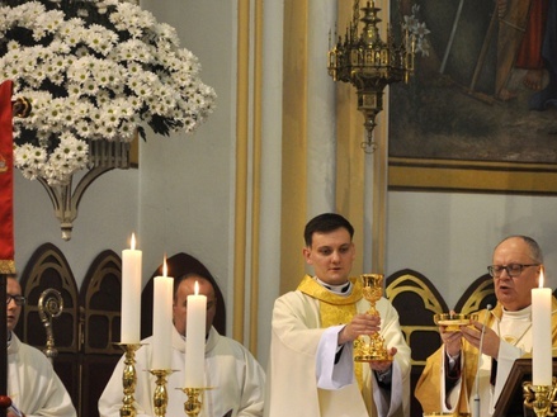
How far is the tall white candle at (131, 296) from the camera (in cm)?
820.8
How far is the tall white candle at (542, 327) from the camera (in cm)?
778.7
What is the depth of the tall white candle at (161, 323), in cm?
831.7
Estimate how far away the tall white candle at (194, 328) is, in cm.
837.5
